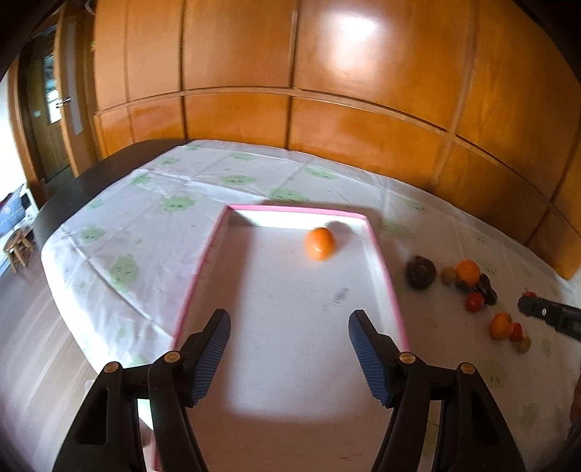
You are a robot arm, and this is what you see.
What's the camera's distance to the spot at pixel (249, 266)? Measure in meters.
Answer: 0.244 meters or so.
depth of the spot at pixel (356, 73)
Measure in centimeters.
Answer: It's about 34.8 centimeters away.
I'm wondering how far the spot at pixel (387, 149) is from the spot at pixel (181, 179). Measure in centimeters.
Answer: Roughly 45.4 centimeters.
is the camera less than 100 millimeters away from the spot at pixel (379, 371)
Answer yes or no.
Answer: yes
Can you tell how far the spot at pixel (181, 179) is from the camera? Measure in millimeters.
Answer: Somewhere near 392 millimeters.
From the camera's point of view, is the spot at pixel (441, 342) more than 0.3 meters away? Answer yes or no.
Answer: no
